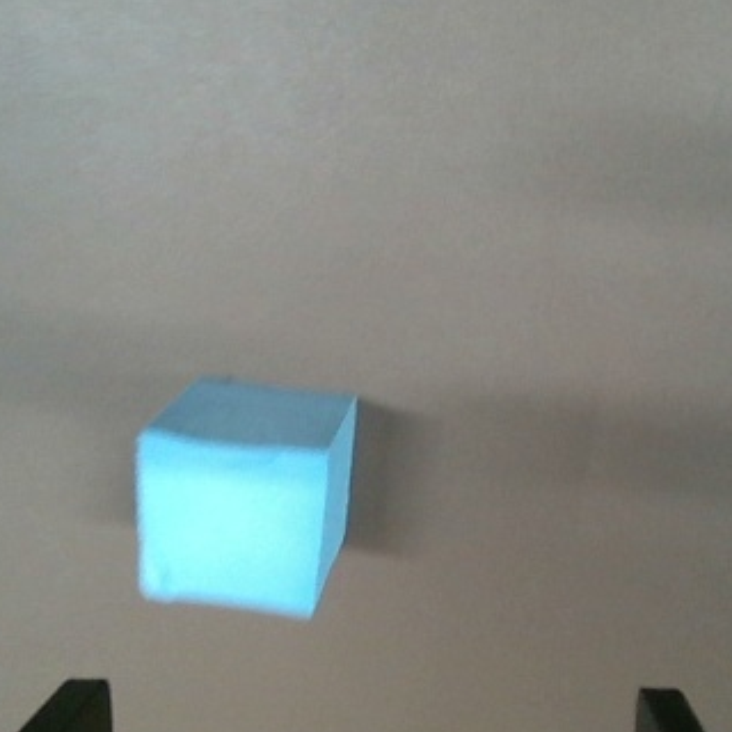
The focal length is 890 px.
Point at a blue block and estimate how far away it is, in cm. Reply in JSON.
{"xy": [243, 463], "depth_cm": 27.6}
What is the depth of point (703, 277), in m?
0.303
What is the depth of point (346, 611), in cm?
35.4
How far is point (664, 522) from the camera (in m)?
0.332
